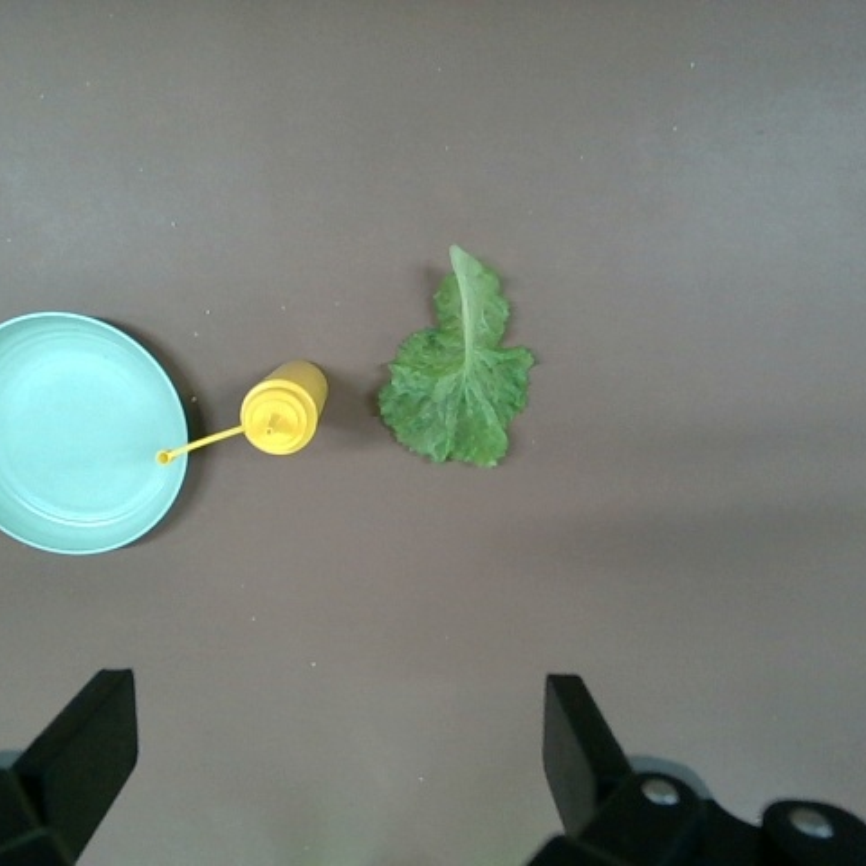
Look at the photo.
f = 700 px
> How far away from the fingertips is the leaf? A rough figure will do. Tell me briefly.
approx 402 millimeters
